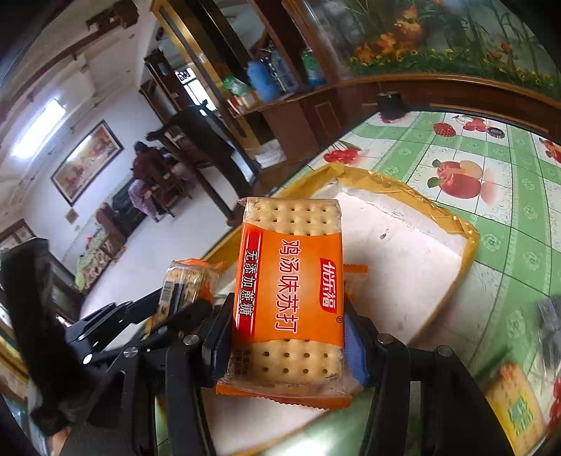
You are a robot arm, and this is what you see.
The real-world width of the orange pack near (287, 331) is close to 5.2 cm.
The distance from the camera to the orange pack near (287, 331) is 9.2 cm.
